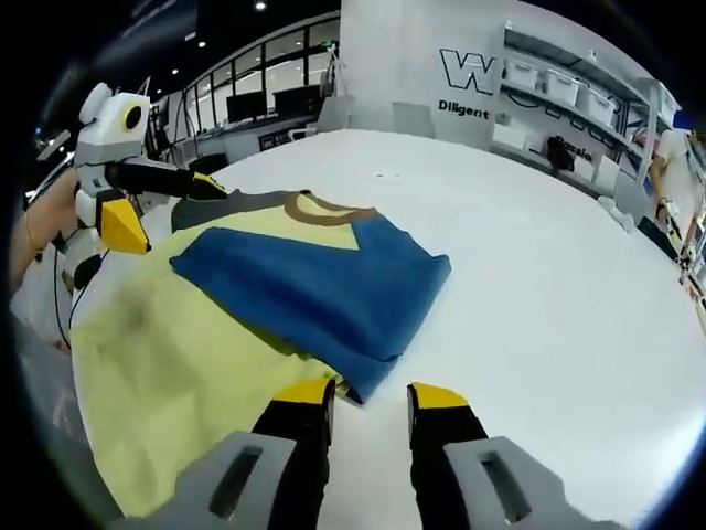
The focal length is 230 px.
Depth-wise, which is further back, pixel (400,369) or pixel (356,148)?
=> Pixel (356,148).
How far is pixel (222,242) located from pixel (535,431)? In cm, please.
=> Approx. 35.2 cm.
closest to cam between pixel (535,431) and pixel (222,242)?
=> Pixel (535,431).
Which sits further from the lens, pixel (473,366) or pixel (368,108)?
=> Pixel (368,108).
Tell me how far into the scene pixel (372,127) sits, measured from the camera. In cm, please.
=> Approx. 220.7 cm.
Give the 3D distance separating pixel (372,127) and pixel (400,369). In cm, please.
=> Approx. 268.4 cm.
